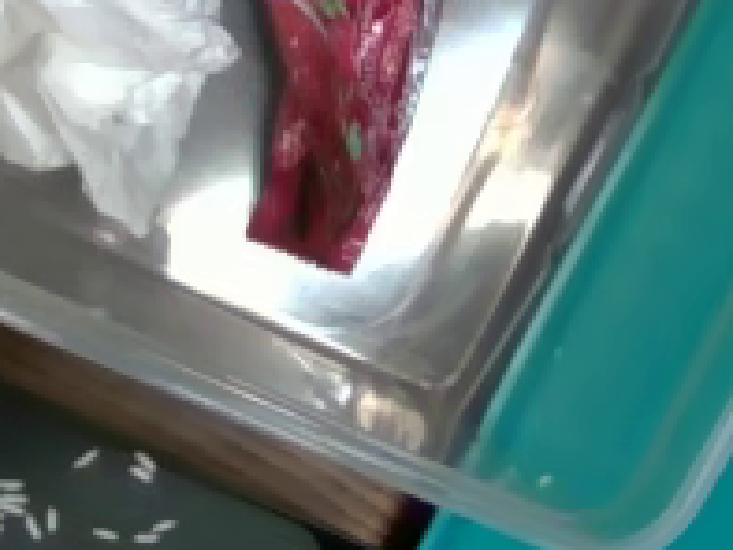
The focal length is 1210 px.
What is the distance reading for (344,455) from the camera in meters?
0.29

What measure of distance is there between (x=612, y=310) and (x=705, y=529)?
77 mm

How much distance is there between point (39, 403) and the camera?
0.958 feet

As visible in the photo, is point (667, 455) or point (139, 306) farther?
point (139, 306)

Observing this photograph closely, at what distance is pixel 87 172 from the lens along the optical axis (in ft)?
0.85

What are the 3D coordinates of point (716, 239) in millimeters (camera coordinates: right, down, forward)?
(94, -9, 326)

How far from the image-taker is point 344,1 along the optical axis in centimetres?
26.5

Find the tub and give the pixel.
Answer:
(679, 306)

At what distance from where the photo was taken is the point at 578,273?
0.33 meters

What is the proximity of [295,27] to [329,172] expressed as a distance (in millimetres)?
33

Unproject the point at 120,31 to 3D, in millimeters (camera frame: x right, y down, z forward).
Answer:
(-52, -51, 260)

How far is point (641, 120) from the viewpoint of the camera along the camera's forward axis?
0.32 meters

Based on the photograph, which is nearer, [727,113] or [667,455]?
[667,455]

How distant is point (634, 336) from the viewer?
328 mm

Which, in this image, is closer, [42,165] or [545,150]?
[42,165]

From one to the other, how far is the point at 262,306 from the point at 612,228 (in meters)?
0.10

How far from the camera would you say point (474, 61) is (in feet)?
1.03

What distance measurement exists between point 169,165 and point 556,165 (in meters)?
0.10
